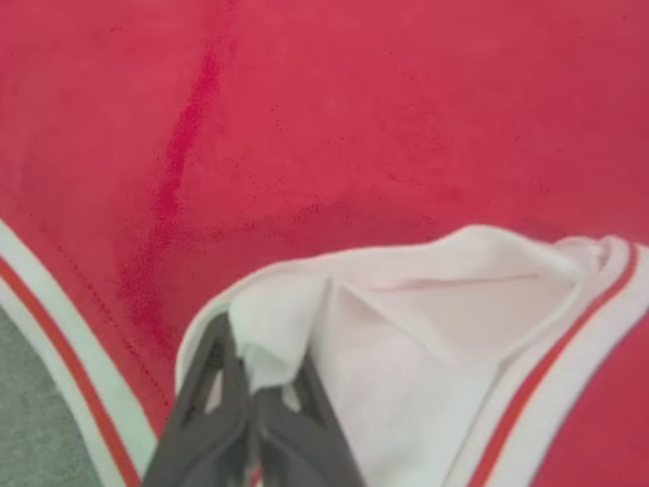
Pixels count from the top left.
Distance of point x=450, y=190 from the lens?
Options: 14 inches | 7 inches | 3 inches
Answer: 7 inches
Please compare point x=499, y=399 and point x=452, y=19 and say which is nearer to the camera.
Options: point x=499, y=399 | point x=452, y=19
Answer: point x=499, y=399
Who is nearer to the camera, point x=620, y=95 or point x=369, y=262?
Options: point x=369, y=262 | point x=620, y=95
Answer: point x=369, y=262
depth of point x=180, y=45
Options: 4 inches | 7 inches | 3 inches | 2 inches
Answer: 7 inches
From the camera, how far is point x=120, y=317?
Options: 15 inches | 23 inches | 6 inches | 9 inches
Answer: 6 inches
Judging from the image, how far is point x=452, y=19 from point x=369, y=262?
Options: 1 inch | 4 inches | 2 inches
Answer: 4 inches
